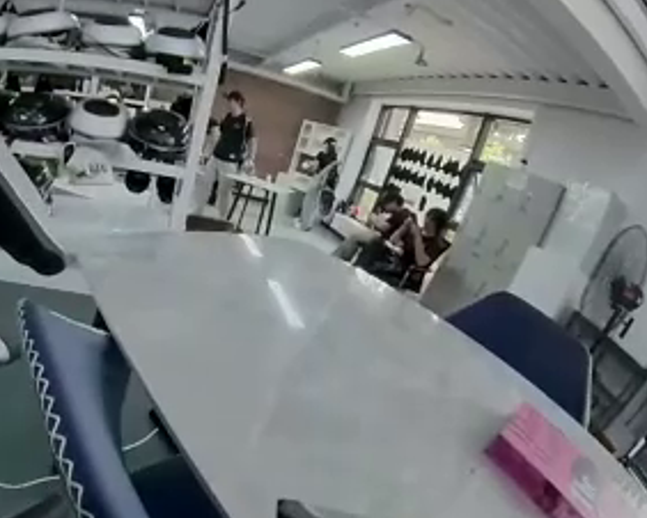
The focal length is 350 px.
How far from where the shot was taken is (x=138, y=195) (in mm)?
2432

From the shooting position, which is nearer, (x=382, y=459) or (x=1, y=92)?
(x=382, y=459)

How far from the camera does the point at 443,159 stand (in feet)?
19.29

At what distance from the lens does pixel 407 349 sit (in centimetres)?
60.0

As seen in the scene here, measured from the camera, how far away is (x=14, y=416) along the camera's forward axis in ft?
2.52

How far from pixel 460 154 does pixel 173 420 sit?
6.05 meters

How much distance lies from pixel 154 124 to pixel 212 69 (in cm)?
39.1

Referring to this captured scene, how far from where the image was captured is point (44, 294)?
56.22 inches

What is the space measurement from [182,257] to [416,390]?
1.427 ft

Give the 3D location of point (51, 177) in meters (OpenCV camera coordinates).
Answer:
(-1.615, -0.603, 1.730)

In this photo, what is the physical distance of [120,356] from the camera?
302 millimetres

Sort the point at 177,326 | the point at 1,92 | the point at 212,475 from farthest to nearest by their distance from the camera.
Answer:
the point at 1,92 → the point at 177,326 → the point at 212,475

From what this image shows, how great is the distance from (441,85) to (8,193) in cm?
642.8

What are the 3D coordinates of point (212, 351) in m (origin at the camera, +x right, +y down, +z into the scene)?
(-0.119, 0.103, 0.364)

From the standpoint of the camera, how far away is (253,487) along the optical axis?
22.8cm

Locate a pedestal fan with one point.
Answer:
(620, 262)

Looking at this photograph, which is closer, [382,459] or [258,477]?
[258,477]

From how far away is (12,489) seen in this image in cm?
56.8
